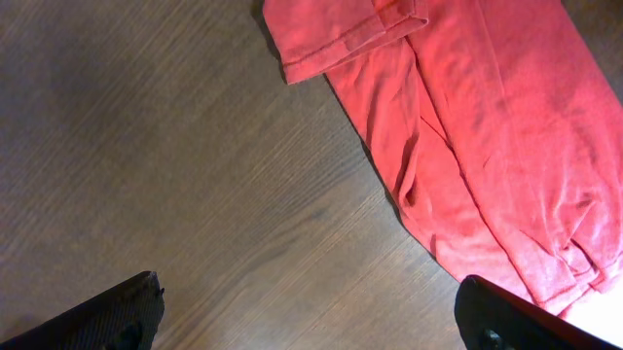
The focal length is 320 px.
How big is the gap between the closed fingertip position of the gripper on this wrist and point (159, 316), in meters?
0.05

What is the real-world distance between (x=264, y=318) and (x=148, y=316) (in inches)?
9.35

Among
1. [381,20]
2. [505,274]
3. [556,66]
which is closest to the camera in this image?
[381,20]

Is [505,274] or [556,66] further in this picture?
[505,274]

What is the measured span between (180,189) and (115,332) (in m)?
0.21

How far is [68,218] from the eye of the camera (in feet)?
0.90

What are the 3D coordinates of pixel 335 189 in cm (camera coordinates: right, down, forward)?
(2.4, 1.4, 28.1)

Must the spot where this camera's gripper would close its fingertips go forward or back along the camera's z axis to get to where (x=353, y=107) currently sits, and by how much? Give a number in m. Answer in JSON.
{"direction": "forward", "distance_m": 0.169}

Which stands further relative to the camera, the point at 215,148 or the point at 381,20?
the point at 215,148

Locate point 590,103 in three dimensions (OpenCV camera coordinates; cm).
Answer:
(24.0, -6.0, 26.7)

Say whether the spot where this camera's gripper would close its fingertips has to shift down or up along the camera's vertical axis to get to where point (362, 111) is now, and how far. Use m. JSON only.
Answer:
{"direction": "up", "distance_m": 0.087}

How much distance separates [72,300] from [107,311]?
29.3 cm

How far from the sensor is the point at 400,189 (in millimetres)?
275

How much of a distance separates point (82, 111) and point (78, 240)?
0.12 meters

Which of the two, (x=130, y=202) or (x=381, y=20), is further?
(x=130, y=202)

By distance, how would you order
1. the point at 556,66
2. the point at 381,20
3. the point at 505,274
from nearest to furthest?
the point at 381,20, the point at 556,66, the point at 505,274

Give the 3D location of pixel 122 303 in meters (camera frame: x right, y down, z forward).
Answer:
(-0.045, 0.031, 0.075)

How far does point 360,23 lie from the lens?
0.24 m

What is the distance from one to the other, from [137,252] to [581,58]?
16.42 inches

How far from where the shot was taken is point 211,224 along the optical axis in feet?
0.92

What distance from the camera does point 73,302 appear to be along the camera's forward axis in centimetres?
29.0

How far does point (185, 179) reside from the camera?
273 millimetres

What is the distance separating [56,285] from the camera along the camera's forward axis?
0.29m

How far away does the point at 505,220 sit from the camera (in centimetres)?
28.9

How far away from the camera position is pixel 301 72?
0.25m

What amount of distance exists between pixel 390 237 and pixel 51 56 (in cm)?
32.2

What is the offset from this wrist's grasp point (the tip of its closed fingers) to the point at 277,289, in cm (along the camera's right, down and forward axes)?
(-2.9, 7.4, 20.3)
